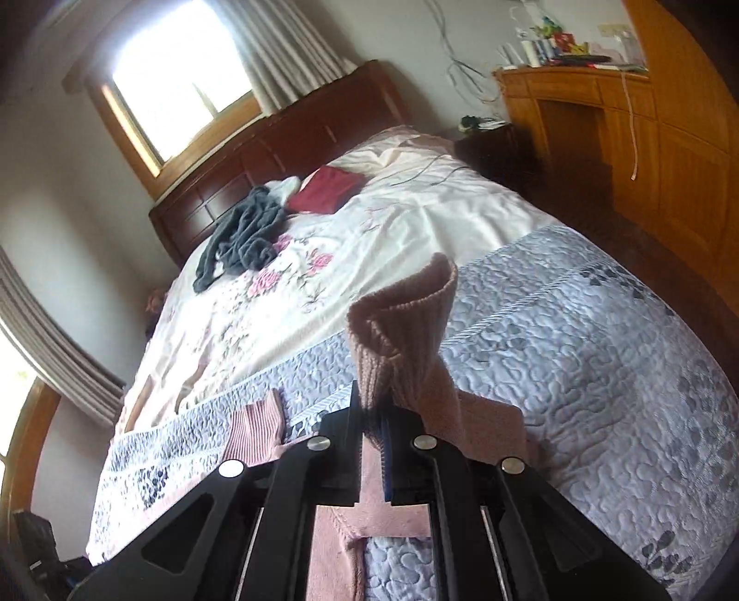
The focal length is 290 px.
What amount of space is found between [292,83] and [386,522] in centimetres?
183.1

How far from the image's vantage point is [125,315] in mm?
1504

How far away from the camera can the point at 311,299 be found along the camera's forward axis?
28.22 inches

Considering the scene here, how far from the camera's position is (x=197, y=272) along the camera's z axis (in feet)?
4.013

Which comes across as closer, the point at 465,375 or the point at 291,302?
the point at 465,375

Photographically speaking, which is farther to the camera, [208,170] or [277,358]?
[208,170]

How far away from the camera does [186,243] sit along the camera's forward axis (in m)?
1.600

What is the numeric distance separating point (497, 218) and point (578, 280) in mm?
273

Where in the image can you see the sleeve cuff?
(402,318)

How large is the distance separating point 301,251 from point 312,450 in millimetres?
897

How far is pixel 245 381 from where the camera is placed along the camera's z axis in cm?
62.4

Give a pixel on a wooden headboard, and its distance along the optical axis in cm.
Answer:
(287, 153), 139.2 cm

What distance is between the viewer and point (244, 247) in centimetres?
102.2

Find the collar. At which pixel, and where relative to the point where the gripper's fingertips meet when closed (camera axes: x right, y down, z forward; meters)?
[259, 435], offset (-0.219, 0.201, 0.365)

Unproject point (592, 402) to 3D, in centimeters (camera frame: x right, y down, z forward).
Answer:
(25.8, 10.1, 24.0)

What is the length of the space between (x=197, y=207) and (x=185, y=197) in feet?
0.414

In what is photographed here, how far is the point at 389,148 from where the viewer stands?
111.0 cm

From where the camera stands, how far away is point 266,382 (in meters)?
0.591

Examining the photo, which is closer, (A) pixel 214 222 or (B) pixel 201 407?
(B) pixel 201 407

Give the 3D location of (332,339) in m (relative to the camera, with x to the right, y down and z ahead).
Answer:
(-0.075, 0.048, 0.561)
